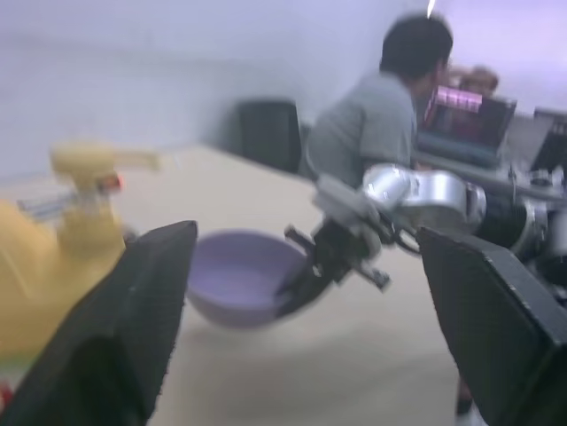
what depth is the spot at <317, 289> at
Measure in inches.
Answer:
About 13.0in
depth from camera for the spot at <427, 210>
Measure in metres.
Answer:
About 0.352m
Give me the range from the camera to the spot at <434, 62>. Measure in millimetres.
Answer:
About 1054mm
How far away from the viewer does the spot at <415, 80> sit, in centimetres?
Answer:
About 107.1cm
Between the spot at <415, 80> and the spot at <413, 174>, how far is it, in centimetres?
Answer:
About 83.6cm
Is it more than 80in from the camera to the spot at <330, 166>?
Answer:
No
